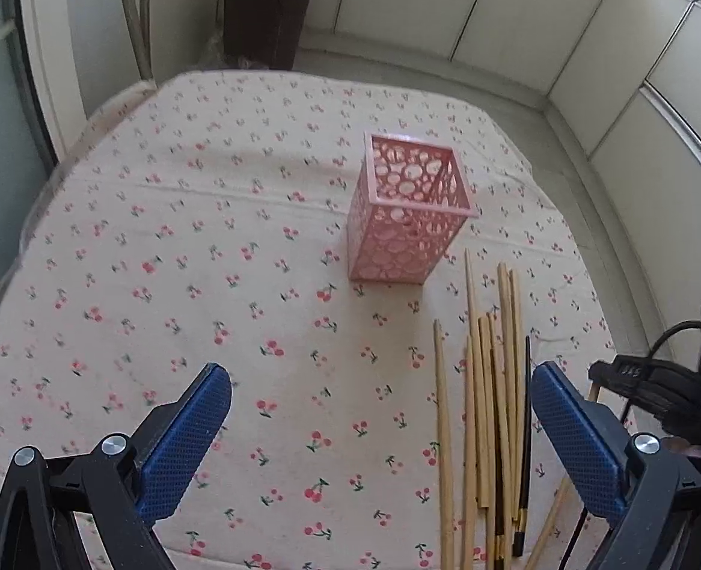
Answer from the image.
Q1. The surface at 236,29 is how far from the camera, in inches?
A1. The surface at 236,29 is at a depth of 29.5 inches.

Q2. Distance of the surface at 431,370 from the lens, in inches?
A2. The surface at 431,370 sits 11.1 inches from the camera.

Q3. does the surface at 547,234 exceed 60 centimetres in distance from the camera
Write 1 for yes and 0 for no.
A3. 0

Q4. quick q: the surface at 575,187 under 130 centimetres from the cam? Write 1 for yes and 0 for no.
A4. 1

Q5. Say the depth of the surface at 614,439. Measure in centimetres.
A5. Along the camera's viewing axis, the surface at 614,439 is 6.6 centimetres out.

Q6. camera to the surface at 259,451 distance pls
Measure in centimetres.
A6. Measured from the camera, the surface at 259,451 is 22.7 centimetres away.

